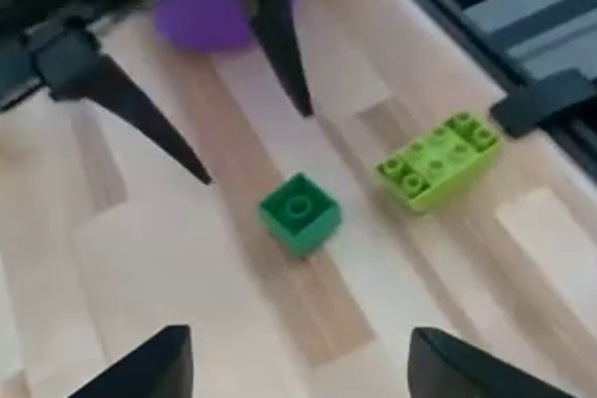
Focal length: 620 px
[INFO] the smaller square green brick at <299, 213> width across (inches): 1.6
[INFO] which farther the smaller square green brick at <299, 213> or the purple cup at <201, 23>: purple cup
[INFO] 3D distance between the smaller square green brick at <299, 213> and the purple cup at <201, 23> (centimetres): 15.8
